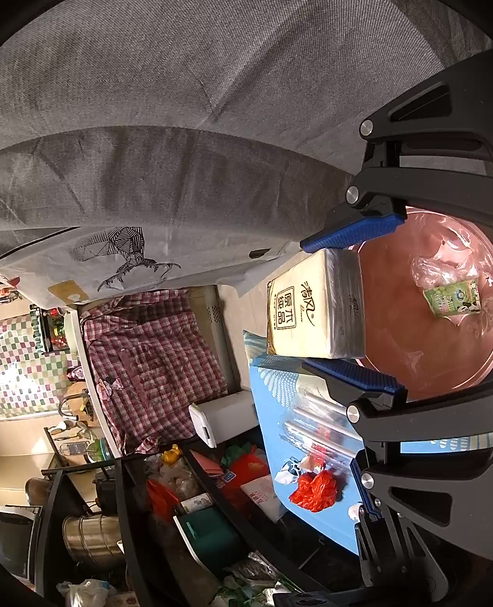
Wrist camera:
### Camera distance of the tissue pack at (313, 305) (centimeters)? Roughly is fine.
11cm, roughly.

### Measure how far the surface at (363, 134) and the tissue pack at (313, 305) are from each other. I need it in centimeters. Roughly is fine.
Roughly 8cm.

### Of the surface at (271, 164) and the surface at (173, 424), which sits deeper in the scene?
The surface at (173, 424) is more distant.

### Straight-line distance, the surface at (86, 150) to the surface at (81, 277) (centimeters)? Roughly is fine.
That's roughly 27cm.

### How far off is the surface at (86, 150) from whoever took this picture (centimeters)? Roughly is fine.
14cm from the camera.

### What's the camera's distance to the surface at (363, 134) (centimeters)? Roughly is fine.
Somewhere near 6cm.

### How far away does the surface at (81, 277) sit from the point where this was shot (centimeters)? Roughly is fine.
It's roughly 35cm from the lens.

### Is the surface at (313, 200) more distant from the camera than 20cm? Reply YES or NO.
YES.

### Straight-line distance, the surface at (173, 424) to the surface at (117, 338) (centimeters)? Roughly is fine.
Roughly 53cm in a straight line.

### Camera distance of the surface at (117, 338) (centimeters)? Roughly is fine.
Close to 103cm.

